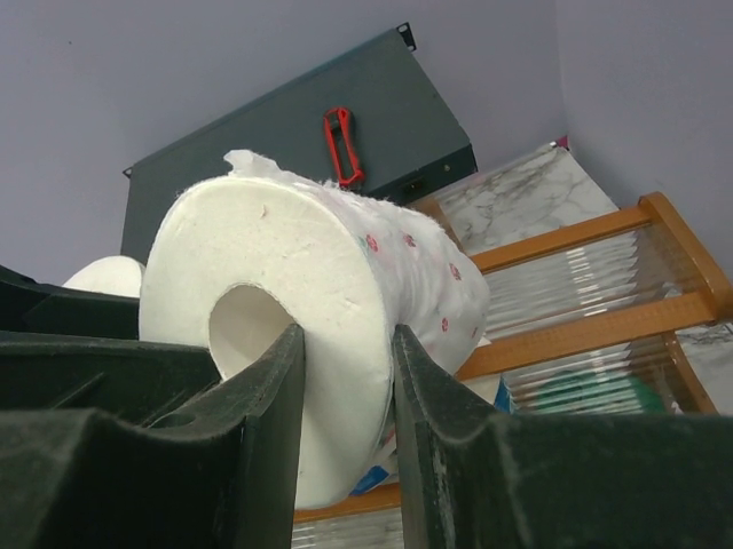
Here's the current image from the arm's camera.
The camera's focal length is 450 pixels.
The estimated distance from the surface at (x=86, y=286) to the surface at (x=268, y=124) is 343 mm.
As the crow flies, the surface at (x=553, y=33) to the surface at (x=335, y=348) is 744 mm.
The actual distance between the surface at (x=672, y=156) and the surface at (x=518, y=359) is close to 417 mm.
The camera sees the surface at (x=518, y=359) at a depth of 313 mm.
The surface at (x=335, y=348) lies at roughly 135 mm from the camera.
